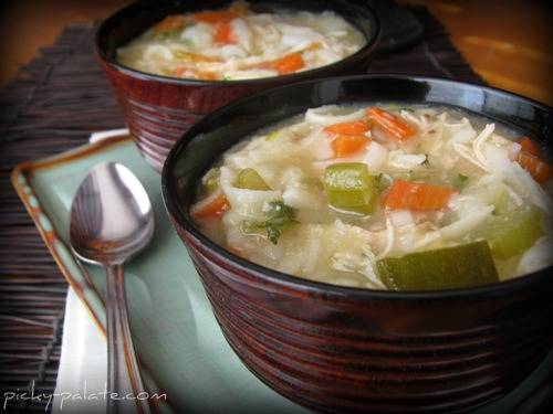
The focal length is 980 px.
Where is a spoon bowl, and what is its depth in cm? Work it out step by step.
Location: (111, 215)
Endpoints: (104, 263), (117, 163)
Apparent span = √((117 − 104)² + (263 − 163)²) = 101 px
Real span ≈ 4.1 cm
Distance from the camera = focal length × real span ÷ apparent span = 980 × 4.1 ÷ 101 = 39.8 cm
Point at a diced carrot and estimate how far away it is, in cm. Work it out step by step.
Location: (417, 195)
Endpoints: (384, 198), (455, 191)
Apparent span = √((455 − 384)² + (198 − 191)²) = 71 px
Real span ≈ 2.3 cm
Distance from the camera = focal length × real span ÷ apparent span = 980 × 2.3 ÷ 71 = 31.7 cm
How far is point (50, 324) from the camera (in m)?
0.390
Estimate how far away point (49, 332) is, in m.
0.387
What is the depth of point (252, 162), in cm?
35.2
